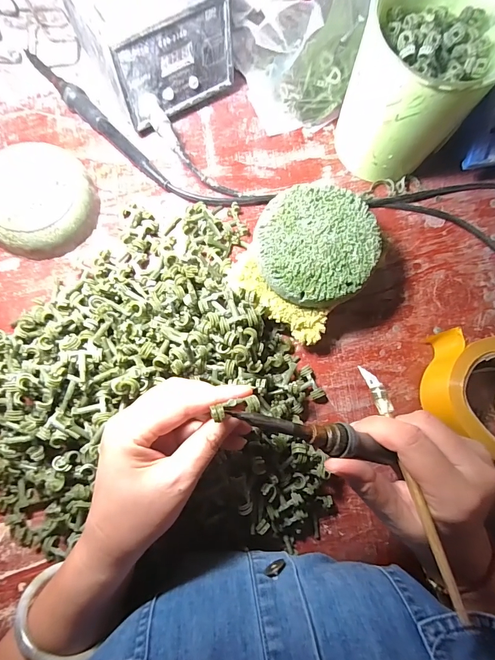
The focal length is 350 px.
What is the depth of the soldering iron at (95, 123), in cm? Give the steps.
Edges: (28, 50), (158, 185)
Real span across the view: about 19.3 cm
Span in pixels = sqrt((158 - 28)^2 + (185 - 50)^2) = 187 px
Depth = focal length * real span / span in pixels = 350 * 19.3 / 187 = 36.1 cm
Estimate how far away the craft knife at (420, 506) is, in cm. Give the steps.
Edges: (369, 371), (469, 625)
Real span across the view: about 17.5 cm
Span in pixels = sqrt((469 - 369)^2 + (625 - 371)^2) = 273 px
Depth = focal length * real span / span in pixels = 350 * 17.5 / 273 = 22.4 cm
